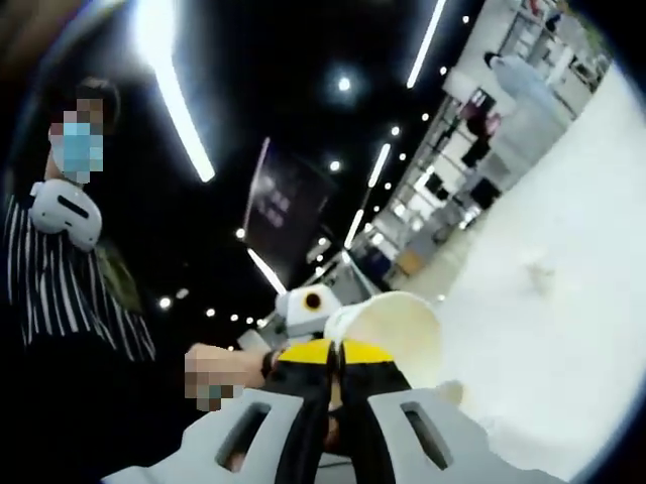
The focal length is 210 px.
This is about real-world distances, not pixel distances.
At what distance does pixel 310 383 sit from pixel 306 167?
705 millimetres

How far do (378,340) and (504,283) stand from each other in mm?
482

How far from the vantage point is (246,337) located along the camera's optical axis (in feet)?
18.049

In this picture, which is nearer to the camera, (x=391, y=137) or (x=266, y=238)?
(x=266, y=238)

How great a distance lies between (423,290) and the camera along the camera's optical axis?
12.854ft

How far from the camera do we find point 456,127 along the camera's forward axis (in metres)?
4.001

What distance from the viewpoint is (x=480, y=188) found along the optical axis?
3474 mm

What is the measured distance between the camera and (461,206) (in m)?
4.555

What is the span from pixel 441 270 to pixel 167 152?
4.775 meters

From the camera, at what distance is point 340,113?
2.917 metres

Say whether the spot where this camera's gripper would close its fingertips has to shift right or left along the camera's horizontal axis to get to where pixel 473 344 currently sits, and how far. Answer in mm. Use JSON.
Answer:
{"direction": "right", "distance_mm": 289}

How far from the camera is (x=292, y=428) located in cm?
4.6

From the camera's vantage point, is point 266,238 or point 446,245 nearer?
point 266,238

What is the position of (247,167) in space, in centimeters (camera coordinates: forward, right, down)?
(256.8, -114.2, -103.6)

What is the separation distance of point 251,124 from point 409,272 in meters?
4.825

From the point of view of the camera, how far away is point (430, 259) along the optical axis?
4.999 m

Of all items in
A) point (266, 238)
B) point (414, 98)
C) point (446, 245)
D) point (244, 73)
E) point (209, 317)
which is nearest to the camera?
point (266, 238)

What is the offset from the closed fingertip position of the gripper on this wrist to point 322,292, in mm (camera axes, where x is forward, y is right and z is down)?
(151, -26, 7)

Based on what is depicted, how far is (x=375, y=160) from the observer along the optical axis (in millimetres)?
4466

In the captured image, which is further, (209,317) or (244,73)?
(209,317)

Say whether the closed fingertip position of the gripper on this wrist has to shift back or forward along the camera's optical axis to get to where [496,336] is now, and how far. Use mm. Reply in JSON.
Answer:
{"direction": "forward", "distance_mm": 175}

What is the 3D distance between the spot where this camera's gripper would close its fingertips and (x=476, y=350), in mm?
376

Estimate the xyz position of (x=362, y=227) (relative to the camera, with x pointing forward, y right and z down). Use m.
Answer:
(6.506, 0.896, -0.554)

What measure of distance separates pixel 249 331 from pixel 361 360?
6.591 metres

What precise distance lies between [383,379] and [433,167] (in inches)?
227.23

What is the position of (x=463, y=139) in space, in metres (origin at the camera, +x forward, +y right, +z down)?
(3.994, 3.121, -2.542)

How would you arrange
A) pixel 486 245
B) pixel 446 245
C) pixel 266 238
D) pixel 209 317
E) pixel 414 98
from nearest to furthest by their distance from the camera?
pixel 486 245, pixel 266 238, pixel 414 98, pixel 209 317, pixel 446 245
